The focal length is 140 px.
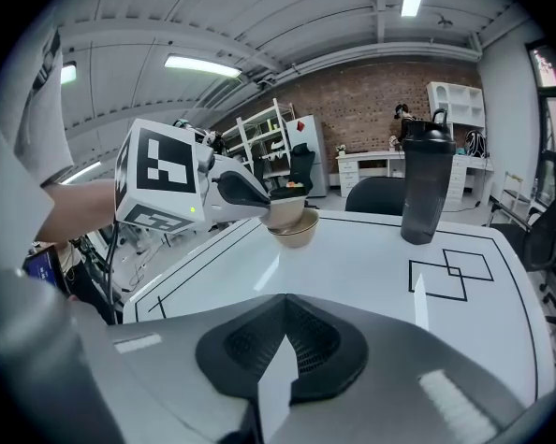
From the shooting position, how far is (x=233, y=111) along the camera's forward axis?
10.509 feet

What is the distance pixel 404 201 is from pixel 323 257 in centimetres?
18.7

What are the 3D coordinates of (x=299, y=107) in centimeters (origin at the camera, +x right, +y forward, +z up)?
(40.6, 245.2, 236.5)

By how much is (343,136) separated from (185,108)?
133.99 inches

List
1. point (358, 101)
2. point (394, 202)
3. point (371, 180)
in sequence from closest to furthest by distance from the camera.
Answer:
point (394, 202) → point (371, 180) → point (358, 101)

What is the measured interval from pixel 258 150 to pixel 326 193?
2001 millimetres

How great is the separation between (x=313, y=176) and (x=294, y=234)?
2.488 m

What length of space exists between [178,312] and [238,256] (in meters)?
0.182

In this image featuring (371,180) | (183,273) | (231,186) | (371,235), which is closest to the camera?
(231,186)

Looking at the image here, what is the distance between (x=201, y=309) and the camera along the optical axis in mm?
221

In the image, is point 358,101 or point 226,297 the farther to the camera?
point 358,101

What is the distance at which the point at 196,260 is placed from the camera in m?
0.371

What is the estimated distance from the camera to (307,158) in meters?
2.113

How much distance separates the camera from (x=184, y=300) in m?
0.247

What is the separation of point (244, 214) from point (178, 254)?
2757mm

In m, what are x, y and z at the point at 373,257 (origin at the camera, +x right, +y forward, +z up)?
(0.169, 0.220, -0.064)

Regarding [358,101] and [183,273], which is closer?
[183,273]

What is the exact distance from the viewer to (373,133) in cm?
202.5

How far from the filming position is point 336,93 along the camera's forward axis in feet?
6.464

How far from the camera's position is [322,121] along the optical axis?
93.71 inches

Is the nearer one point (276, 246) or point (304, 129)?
point (276, 246)

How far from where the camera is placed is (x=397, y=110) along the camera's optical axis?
153.5 centimetres

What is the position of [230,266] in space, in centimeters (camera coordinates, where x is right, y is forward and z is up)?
(-11.0, 31.5, -10.4)
